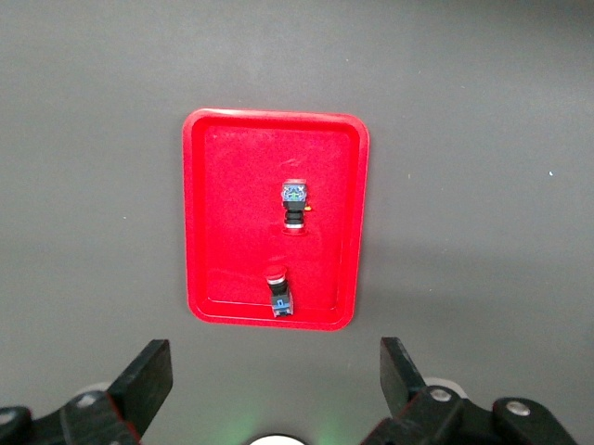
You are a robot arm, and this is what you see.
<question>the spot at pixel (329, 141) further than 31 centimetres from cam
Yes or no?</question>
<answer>yes</answer>
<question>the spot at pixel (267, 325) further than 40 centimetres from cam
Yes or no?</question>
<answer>yes</answer>
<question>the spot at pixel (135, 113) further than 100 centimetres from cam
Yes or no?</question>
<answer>no</answer>
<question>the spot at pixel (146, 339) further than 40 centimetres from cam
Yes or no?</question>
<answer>yes</answer>
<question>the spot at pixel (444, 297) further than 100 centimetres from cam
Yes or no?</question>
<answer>no</answer>
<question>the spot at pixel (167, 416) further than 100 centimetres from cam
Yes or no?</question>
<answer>no</answer>
